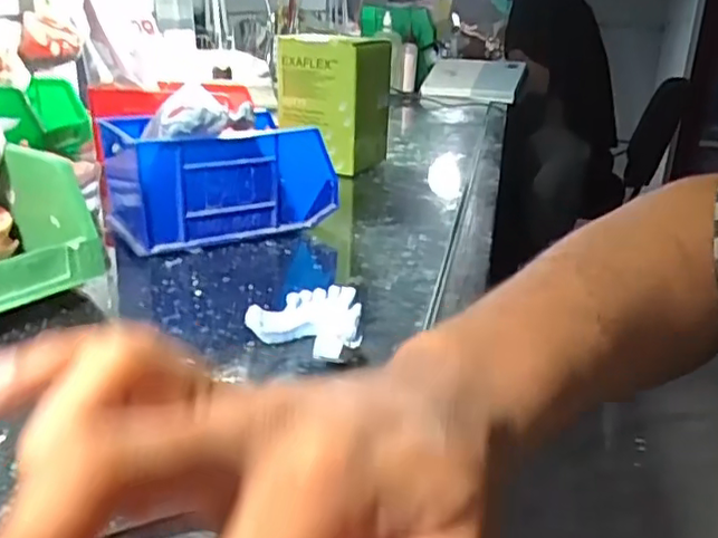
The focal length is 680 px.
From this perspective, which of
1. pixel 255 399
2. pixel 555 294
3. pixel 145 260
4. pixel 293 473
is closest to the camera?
pixel 293 473

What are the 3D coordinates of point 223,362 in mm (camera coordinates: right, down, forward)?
(-73, 50, 368)

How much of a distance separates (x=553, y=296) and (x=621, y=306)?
0.029 metres

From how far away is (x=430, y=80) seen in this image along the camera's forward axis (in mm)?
1492

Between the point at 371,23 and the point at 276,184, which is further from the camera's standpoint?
the point at 371,23

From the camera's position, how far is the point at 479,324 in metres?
0.253

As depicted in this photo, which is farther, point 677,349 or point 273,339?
point 273,339

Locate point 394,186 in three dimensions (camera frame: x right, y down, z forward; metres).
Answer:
(0.040, -0.092, 0.755)

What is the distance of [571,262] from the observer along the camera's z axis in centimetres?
29.2

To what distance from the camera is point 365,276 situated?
0.490 m

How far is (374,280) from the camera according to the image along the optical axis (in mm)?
484

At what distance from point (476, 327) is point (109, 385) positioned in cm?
14.0

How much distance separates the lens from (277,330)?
1.264 feet

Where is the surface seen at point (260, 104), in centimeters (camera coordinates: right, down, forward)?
(-17.5, -29.3, 120.8)

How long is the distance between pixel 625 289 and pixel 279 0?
153.9 cm

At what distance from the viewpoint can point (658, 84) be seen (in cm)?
201.7

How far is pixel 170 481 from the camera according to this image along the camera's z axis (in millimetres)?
146

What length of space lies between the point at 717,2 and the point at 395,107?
1156 mm

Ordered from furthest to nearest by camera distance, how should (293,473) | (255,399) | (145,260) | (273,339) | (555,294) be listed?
(145,260) → (273,339) → (555,294) → (255,399) → (293,473)

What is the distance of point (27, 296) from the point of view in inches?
15.50

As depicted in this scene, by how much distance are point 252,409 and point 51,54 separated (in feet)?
2.701

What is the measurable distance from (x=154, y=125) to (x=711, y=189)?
42.3cm

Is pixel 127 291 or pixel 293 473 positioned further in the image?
pixel 127 291
